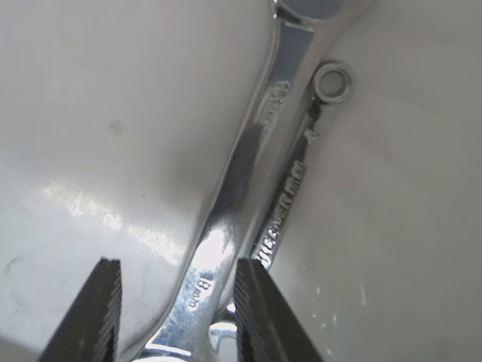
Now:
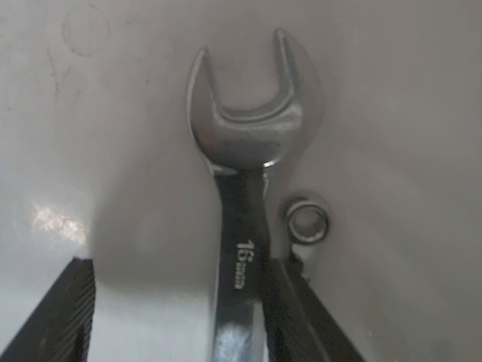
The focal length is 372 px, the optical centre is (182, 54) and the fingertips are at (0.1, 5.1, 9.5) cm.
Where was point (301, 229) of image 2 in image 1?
[325, 89]
